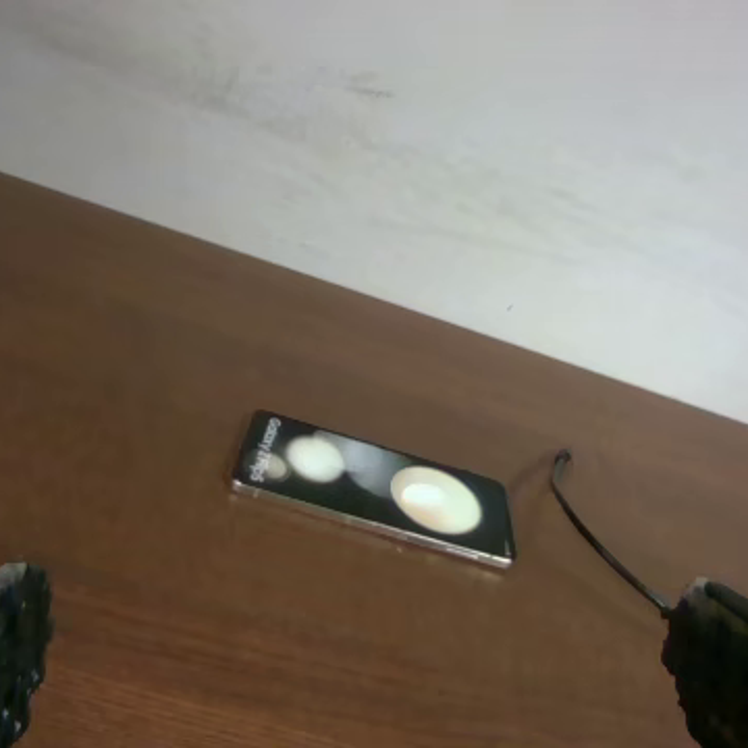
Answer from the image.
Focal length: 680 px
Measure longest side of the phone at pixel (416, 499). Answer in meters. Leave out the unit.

0.163

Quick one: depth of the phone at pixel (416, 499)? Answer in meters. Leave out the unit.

0.393

